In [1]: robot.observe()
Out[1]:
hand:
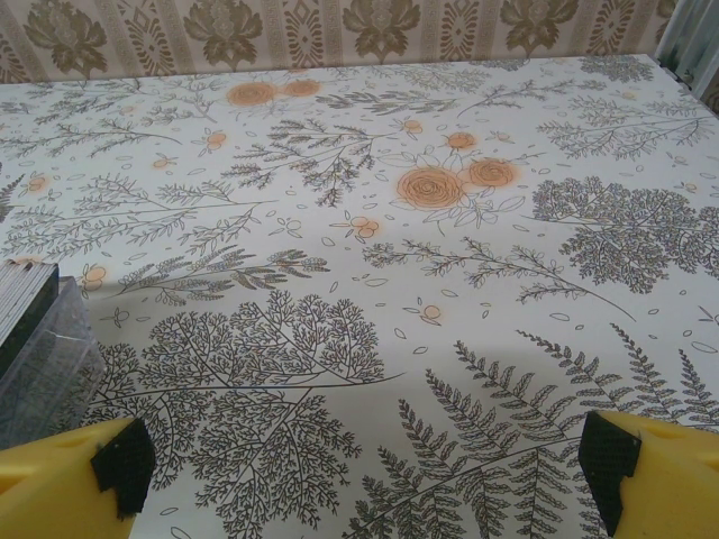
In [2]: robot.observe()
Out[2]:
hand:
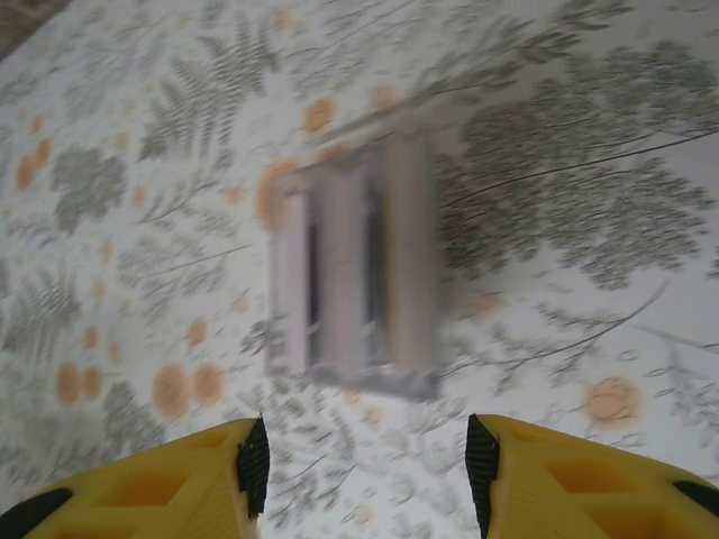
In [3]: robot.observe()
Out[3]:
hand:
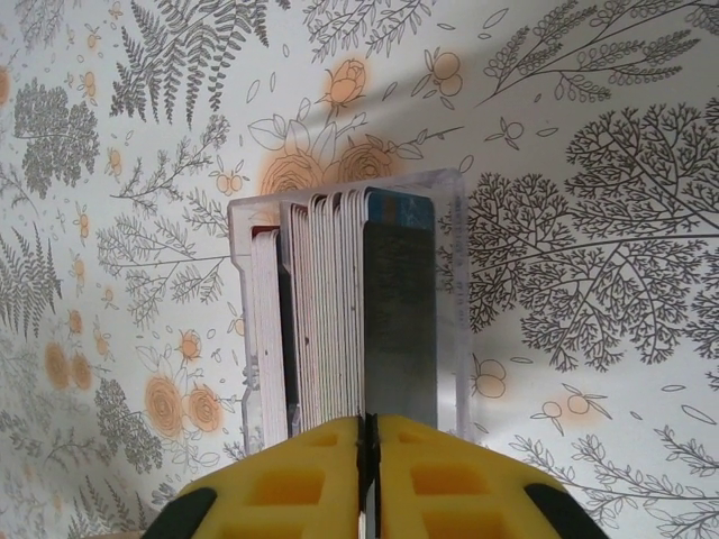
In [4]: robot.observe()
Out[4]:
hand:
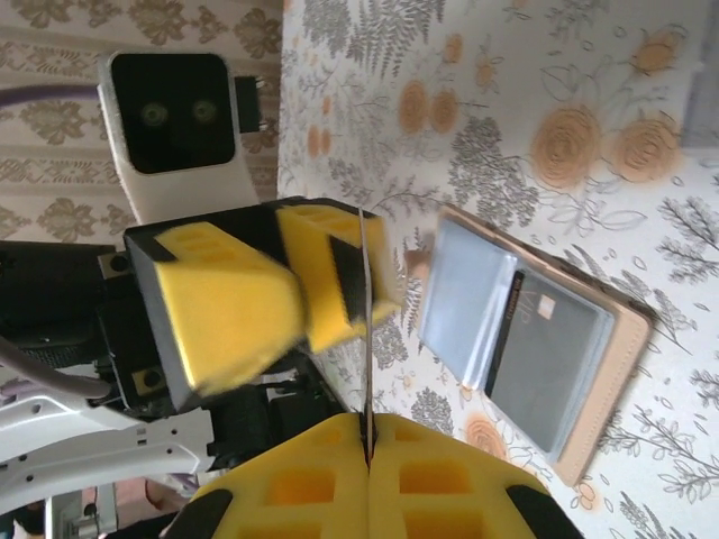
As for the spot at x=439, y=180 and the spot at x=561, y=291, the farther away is the spot at x=439, y=180.
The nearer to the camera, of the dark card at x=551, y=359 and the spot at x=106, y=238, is the dark card at x=551, y=359.
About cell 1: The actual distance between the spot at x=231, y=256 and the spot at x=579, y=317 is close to 0.176 metres.
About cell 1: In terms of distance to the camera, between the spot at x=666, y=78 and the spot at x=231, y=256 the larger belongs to the spot at x=666, y=78.
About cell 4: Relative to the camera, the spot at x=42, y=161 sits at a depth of 0.585 metres.
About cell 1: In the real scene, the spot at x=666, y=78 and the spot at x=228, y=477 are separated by 0.424 metres, point to point.
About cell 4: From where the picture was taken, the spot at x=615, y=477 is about 0.209 metres away.
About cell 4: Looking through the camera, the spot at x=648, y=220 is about 0.186 metres away.
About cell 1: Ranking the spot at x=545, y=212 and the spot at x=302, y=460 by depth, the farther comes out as the spot at x=545, y=212.
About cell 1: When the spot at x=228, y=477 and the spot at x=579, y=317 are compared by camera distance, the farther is the spot at x=579, y=317.
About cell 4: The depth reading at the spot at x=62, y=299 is 0.206 metres.
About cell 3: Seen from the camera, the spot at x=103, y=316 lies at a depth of 0.312 metres.
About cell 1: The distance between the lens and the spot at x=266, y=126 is 0.320 metres.
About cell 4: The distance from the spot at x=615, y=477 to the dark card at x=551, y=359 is 0.061 metres.
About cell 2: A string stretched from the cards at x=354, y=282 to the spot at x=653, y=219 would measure 0.128 metres.
